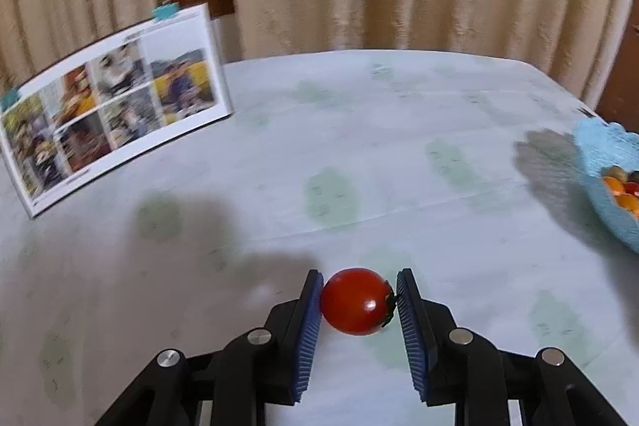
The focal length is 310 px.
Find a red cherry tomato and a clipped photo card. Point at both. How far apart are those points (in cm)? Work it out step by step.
Red cherry tomato: pixel (356, 299), depth ≈ 10.6 cm
Clipped photo card: pixel (150, 82), depth ≈ 25.7 cm
Difference in the image plane ≈ 27.5 cm
Depth difference = 25.7 - 10.6 = 15.1 cm
Distance = sqrt(difference in the image plane^2 + depth difference^2) = sqrt(27.5^2 + 15.1^2) = 31.4 cm
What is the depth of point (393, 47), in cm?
61.8
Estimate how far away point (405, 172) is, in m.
0.28
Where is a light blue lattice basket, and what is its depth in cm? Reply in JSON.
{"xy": [603, 145], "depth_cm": 29.6}
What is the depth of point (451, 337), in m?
0.07
